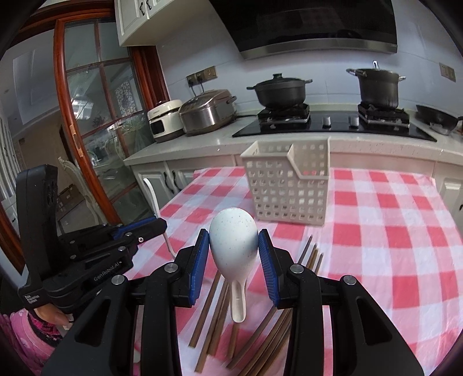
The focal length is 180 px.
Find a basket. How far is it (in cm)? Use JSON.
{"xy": [286, 174], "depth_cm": 27.7}
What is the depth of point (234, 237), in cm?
11.4
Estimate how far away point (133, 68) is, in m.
1.04
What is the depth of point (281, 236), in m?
0.31
